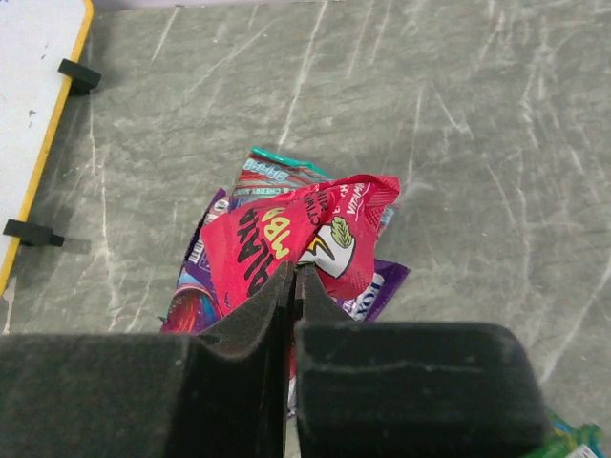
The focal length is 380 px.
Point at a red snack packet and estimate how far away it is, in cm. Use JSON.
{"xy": [323, 224], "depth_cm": 15.1}
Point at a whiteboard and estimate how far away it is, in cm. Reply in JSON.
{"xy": [43, 32], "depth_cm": 32.9}
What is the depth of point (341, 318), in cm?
8.9
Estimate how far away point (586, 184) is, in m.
0.316
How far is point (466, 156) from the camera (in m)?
0.327
